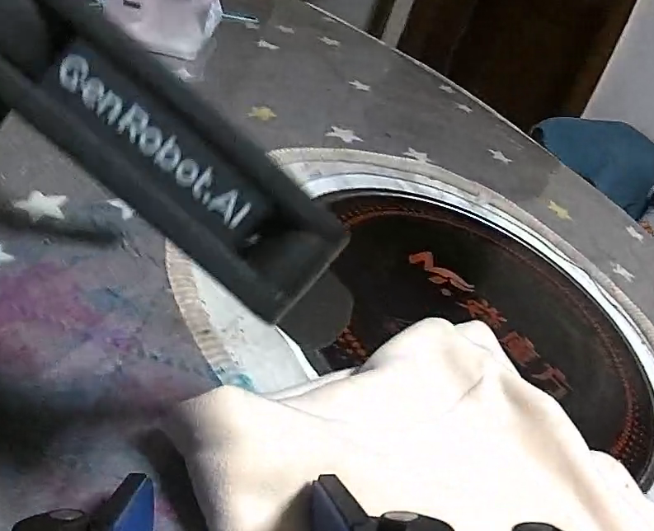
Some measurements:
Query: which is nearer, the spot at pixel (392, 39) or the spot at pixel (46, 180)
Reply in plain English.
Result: Closer: the spot at pixel (46, 180)
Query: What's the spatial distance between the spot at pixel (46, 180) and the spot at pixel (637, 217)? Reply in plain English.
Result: It's about 169.8 centimeters.
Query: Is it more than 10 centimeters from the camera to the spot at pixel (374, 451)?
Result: Yes.
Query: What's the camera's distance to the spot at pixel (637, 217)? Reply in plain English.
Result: Somewhere near 161.2 centimeters.
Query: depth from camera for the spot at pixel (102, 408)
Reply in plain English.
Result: It's roughly 18.3 centimeters from the lens.
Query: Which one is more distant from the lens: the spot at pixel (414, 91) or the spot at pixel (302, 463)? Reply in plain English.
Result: The spot at pixel (414, 91) sits farther back.
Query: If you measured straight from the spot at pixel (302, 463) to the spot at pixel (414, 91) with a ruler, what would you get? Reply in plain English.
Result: Around 51.6 centimeters.
